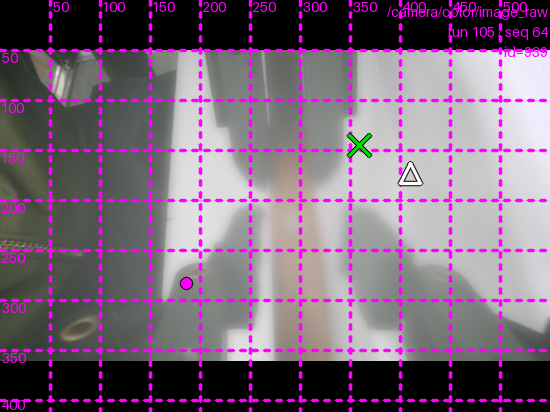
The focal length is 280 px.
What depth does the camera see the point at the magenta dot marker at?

approximately 0.055 metres

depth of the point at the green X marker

approximately 0.150 metres

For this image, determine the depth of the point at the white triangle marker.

approximately 0.141 metres

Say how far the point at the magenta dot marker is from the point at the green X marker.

approximately 0.123 metres

